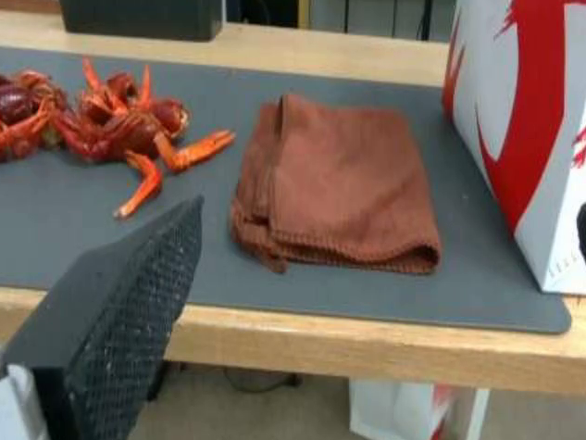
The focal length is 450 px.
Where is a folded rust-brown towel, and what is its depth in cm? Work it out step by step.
Pixel: (336, 185)
Opposite edges: (238, 182), (429, 186)
Apparent size = √((429 − 238)² + (186 − 182)²) = 191 px
Actual size ≈ 14.7 cm
Depth = focal length × actual size / apparent size = 450 × 14.7 / 191 = 34.6 cm
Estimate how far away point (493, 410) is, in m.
1.182
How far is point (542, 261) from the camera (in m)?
0.281
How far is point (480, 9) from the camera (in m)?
0.382
